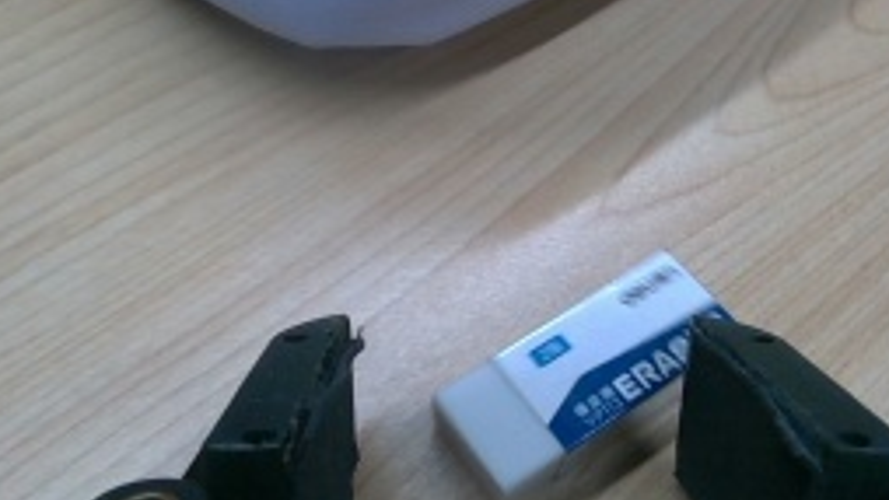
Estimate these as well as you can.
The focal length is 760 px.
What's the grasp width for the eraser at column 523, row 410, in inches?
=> 0.6 inches
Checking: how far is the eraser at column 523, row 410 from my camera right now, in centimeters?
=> 10.2 centimeters
